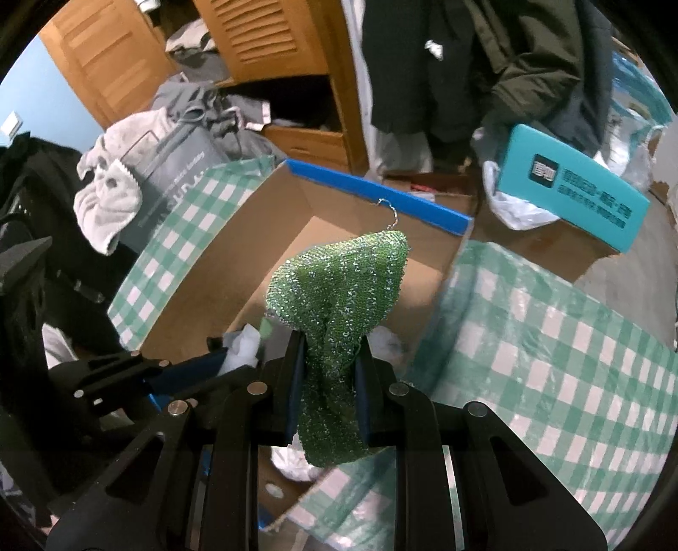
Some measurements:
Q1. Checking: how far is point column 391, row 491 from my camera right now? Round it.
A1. ~8 inches

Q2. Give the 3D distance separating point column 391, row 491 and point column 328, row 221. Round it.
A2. ~14 inches

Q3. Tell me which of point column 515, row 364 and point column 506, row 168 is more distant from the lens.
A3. Point column 506, row 168

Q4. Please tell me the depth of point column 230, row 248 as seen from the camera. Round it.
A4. ~11 inches

